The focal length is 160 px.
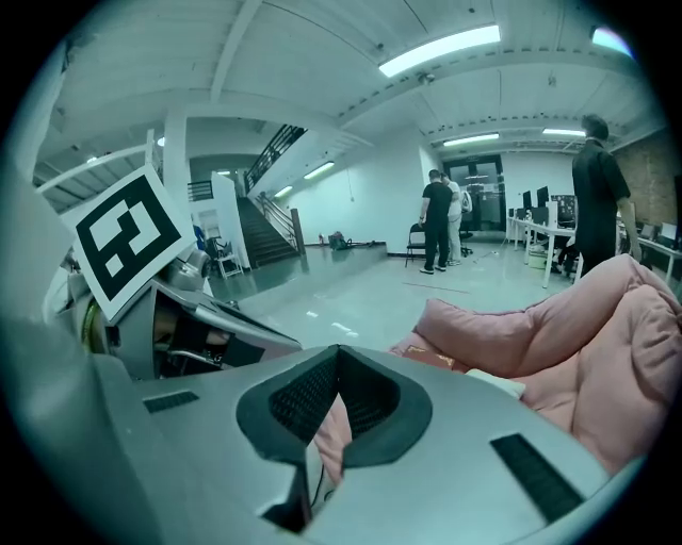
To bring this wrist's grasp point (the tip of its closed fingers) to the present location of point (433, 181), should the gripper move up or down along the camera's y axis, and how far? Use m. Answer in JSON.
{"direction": "up", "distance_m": 1.347}

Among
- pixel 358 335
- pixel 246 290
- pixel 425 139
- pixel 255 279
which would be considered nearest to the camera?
pixel 358 335

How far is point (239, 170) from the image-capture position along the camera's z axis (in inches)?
239.83

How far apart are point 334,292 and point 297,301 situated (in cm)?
52.2

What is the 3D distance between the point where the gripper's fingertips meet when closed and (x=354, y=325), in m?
1.47

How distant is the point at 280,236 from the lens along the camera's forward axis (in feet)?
15.04

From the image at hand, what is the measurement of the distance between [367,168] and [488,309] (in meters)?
3.61

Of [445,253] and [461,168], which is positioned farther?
[461,168]

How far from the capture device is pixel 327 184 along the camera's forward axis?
4.38 meters

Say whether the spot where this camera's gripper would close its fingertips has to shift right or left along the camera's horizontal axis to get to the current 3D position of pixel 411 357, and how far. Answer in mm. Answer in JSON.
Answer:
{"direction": "right", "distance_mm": 238}

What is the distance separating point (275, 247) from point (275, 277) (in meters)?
1.94

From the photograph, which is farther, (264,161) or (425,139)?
(264,161)

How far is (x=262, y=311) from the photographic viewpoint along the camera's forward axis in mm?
1894

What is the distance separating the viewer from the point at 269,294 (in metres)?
1.95

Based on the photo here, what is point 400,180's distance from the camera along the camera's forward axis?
2990mm

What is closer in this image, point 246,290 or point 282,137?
point 246,290

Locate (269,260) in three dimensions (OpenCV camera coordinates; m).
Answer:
(-1.745, -0.213, 3.641)

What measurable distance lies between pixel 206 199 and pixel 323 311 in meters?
7.00

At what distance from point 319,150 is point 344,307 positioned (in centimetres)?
360.2

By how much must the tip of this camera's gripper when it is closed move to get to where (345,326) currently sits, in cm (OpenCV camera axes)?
(3.8, 49.3, 138.3)

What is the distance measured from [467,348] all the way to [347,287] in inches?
77.20

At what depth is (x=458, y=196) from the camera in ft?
6.76

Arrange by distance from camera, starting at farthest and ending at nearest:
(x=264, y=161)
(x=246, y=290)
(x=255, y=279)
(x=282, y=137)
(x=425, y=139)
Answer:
1. (x=264, y=161)
2. (x=282, y=137)
3. (x=425, y=139)
4. (x=255, y=279)
5. (x=246, y=290)

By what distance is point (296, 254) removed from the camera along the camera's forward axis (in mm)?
4163

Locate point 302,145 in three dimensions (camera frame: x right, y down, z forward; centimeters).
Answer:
(-90.6, -278.7, 304.8)

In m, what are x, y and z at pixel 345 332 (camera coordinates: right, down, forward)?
(0.030, 0.574, 1.399)

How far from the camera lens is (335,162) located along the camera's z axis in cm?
394.2
